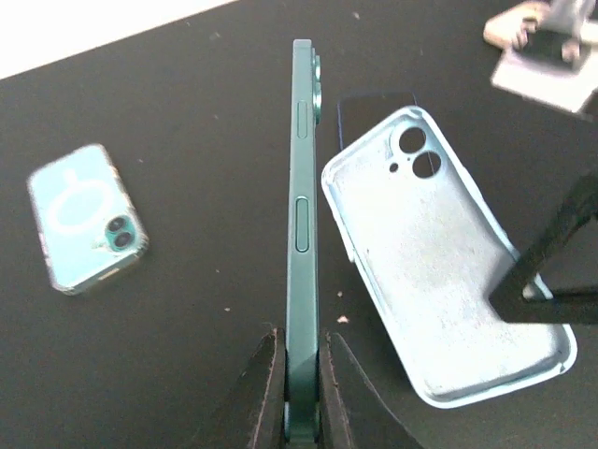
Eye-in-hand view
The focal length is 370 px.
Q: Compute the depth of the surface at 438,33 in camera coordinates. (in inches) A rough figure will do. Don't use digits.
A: sixteen inches
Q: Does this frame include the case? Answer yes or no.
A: yes
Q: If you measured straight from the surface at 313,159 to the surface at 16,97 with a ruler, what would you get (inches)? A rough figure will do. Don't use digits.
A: twenty inches
